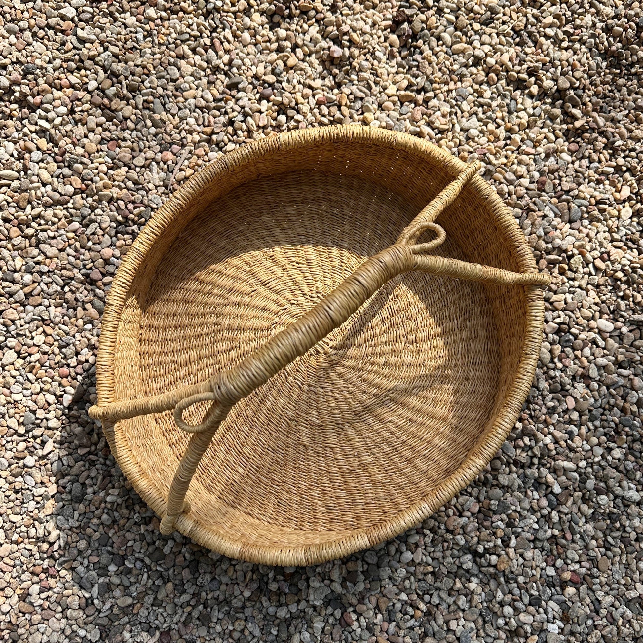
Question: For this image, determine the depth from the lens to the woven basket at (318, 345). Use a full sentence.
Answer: Along the camera's viewing axis, the woven basket at (318, 345) is 81.1 centimetres out.

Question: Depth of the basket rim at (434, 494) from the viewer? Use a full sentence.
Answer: The z-distance from the camera to the basket rim at (434, 494) is 70.7 centimetres.

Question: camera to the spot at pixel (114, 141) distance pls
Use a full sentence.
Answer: The spot at pixel (114, 141) has a depth from the camera of 86.6 centimetres.

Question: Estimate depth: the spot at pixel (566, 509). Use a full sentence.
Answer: Relative to the camera, the spot at pixel (566, 509) sits at a depth of 80.8 centimetres.

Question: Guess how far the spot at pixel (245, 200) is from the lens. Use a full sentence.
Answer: The spot at pixel (245, 200) lies at roughly 84.5 centimetres from the camera.

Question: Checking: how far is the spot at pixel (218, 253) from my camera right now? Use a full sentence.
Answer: From the lens, the spot at pixel (218, 253) is about 83.6 centimetres away.

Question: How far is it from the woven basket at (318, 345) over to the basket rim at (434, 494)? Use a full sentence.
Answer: The woven basket at (318, 345) and the basket rim at (434, 494) sit about 19.7 centimetres from each other.

